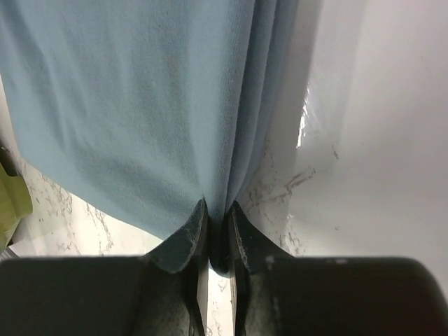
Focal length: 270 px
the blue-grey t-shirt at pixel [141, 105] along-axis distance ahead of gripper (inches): 2.6
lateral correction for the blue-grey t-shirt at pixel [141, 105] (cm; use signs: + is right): -5.0
